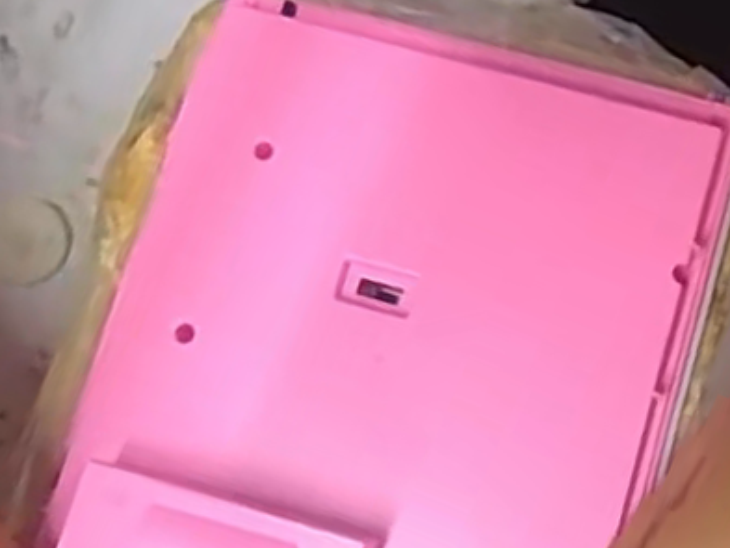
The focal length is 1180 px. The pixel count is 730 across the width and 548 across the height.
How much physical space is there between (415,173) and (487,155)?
17 millimetres

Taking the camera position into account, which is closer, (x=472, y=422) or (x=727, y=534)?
(x=727, y=534)

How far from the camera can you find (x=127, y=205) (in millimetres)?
295

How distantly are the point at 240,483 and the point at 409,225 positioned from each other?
6.7 centimetres

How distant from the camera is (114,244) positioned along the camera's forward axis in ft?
0.97

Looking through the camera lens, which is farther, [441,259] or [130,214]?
[130,214]

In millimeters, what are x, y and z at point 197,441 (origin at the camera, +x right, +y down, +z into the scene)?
(-35, 36, 264)

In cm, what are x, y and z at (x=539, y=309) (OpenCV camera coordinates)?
(3.9, 0.8, 25.9)

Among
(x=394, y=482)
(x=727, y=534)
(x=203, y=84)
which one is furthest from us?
(x=203, y=84)

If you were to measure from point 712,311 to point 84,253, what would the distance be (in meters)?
0.17

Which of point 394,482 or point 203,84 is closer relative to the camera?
point 394,482

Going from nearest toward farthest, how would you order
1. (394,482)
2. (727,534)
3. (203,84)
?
(727,534) → (394,482) → (203,84)

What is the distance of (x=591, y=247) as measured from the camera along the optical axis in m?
0.26

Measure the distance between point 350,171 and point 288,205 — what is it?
16 millimetres

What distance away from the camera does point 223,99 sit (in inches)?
11.17

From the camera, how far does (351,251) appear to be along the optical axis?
26.7 cm

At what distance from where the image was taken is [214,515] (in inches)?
9.67

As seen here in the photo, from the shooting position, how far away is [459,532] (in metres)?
0.25

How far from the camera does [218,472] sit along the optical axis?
26.1 centimetres

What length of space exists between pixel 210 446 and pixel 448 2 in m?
0.13

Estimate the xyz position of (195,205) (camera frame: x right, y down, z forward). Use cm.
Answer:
(-3.7, -1.5, 27.5)

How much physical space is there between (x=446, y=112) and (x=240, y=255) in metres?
0.06

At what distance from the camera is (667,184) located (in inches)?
10.21
